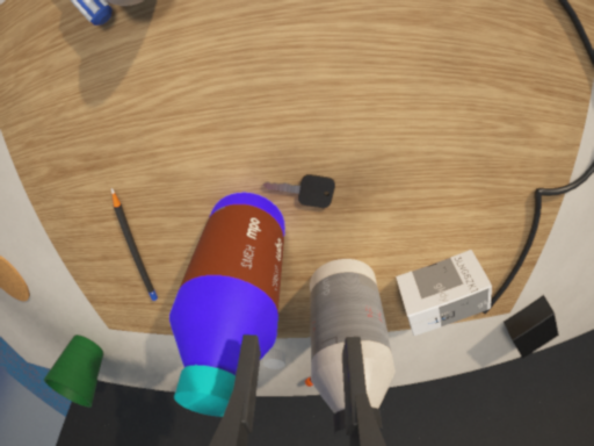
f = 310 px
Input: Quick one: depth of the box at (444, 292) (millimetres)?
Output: 220 mm.
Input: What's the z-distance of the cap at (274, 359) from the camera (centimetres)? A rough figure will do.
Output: 32 cm.
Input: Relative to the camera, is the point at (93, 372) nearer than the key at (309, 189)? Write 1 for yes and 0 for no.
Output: 0
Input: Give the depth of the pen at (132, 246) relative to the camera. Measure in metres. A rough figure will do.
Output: 0.24 m.
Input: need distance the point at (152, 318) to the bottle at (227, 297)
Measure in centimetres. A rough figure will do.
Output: 23 cm.
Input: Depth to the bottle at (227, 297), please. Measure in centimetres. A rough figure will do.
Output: 13 cm.
